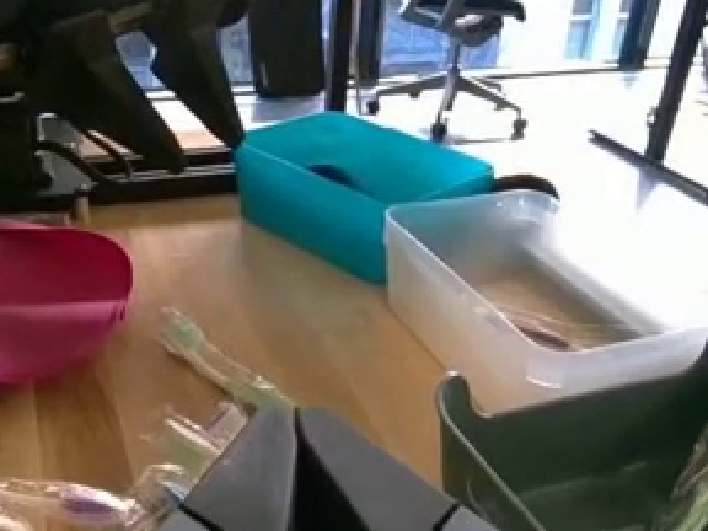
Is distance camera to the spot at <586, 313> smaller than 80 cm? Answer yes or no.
yes
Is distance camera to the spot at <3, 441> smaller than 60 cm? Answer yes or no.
yes
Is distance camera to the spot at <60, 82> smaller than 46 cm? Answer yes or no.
yes
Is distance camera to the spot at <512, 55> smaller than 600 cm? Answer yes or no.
yes
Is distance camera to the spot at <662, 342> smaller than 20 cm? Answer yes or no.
no
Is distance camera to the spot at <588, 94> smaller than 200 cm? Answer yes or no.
no
